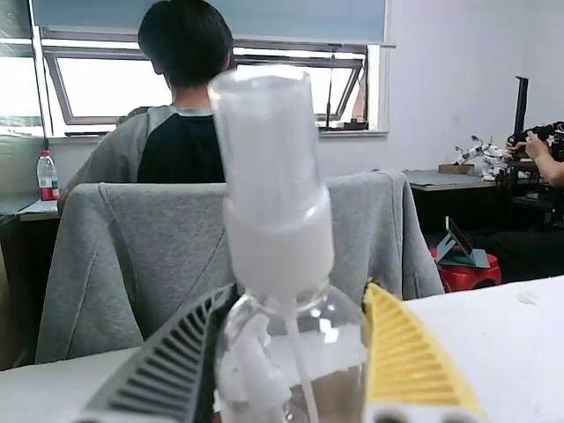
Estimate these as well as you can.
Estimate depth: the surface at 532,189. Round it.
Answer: 1.4 m.
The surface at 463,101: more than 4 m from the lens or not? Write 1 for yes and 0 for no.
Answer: 0
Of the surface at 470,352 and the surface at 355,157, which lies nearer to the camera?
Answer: The surface at 470,352.
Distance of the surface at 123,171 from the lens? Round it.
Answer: 0.8 m.
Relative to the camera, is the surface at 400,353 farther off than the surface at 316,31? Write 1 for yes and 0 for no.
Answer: 0
